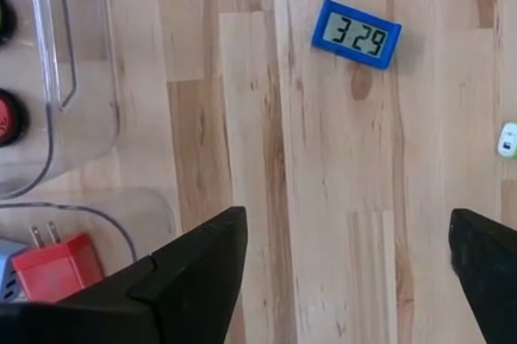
Operator: If the blue clock and the red plug were packed into a tray keeping their left-to-right order from the photo, which end would the red plug go in, left or right?
Robot: Left.
Operator: Which of the red plug or the blue clock could be slid left, as the camera sees it, without getting any closer to the other?
Robot: The red plug.
